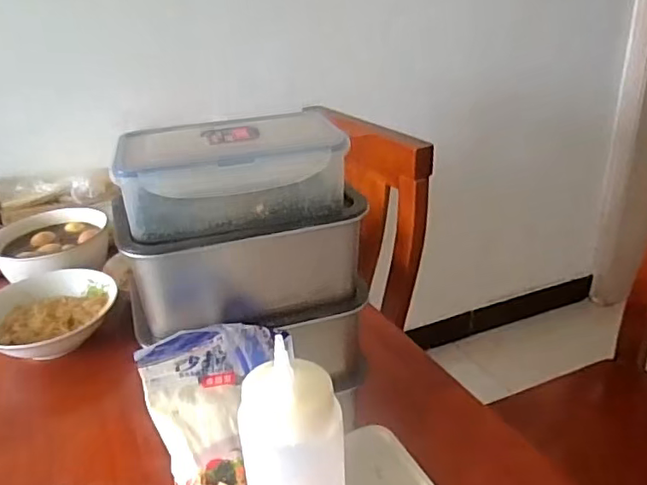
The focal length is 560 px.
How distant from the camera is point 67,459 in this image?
0.57 m

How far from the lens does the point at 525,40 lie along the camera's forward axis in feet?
6.62

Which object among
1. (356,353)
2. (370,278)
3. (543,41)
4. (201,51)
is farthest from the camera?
(543,41)

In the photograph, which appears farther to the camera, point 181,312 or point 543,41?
point 543,41

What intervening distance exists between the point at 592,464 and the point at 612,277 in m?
1.09

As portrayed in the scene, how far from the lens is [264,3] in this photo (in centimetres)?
174.2

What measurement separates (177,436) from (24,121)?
4.157 feet

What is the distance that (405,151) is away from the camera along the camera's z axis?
3.236 feet

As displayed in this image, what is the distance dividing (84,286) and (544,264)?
176.3 cm

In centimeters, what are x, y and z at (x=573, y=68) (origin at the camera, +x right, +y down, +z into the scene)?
(82.8, -58.2, 199.2)

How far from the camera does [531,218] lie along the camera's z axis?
2165 millimetres

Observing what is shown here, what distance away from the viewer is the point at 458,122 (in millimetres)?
2138

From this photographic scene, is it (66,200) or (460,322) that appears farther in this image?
(460,322)

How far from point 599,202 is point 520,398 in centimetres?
104.2

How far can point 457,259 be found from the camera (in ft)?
6.98

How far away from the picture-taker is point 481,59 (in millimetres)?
2071

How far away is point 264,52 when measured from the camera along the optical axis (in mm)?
1705

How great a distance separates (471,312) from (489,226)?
33.5 centimetres

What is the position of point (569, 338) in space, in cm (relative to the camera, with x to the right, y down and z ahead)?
(83.1, 32.9, 202.3)

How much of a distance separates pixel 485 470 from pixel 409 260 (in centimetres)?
50.6

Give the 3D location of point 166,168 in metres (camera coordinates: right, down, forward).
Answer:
(-0.124, -0.057, 0.430)

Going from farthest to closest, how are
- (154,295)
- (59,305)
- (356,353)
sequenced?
(59,305)
(356,353)
(154,295)

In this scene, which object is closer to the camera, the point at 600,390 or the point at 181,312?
the point at 181,312
